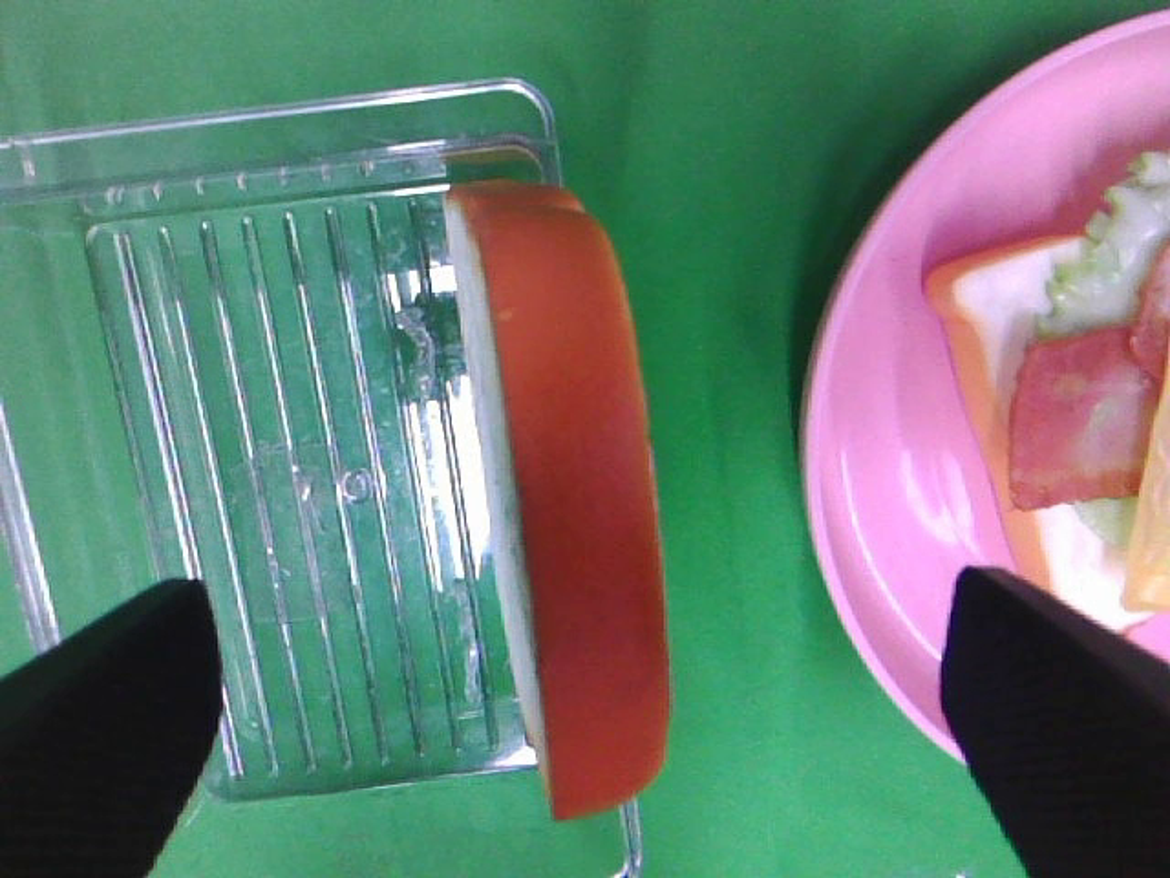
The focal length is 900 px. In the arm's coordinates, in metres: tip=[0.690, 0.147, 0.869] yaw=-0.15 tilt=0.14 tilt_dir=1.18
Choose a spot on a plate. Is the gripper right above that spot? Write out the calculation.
Plate: pixel (904, 513)
Where the gripper would land: (580, 636)
Offset right in the picture ≈ 0.097 m
Offset up in the picture ≈ -0.028 m (as if seen from straight overhead; perspective puts the point's pixel above the landing spot)
Picture right, in the arm's axes = (cos(yaw), sin(yaw)) = (cos(-0.15), sin(-0.15)) = (0.989, -0.149)
Picture up, in the arm's axes = (-sin(yaw), cos(yaw)) = (0.149, 0.989)
Move = offset right × picture right + offset up × picture up = 0.097 × (0.989, -0.149) + (-0.028) × (0.149, 0.989) = (0.092, -0.042) m
Goal = tip + move = (0.690, 0.147) + (0.092, -0.042) = (0.782, 0.105) m
Distance to move = √(0.092² + (-0.042)²) = 0.101 m
Lined up (within 0.02 m)? 0.101 ≥ 0.02, so no
